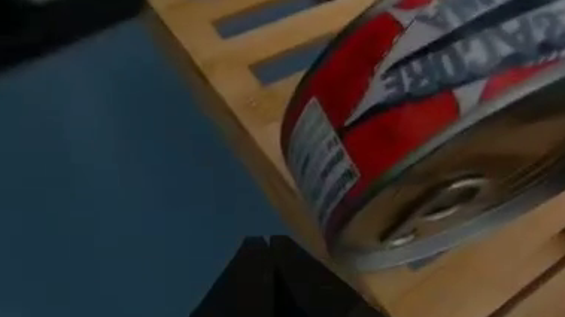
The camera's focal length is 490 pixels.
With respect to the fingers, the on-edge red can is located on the right.
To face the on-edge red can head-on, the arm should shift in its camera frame up.
